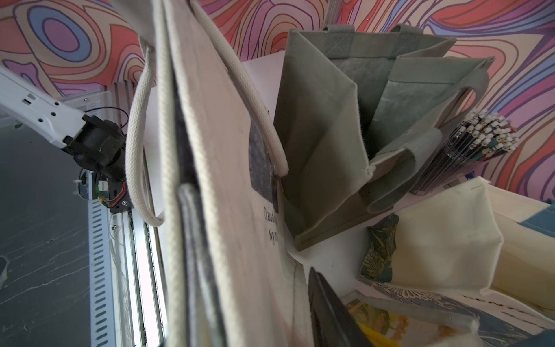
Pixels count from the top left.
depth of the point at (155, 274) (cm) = 38.9
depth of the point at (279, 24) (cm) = 67.7
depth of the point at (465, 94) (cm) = 22.7
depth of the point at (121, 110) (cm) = 55.3
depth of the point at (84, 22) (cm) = 47.5
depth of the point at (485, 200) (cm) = 20.7
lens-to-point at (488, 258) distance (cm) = 19.2
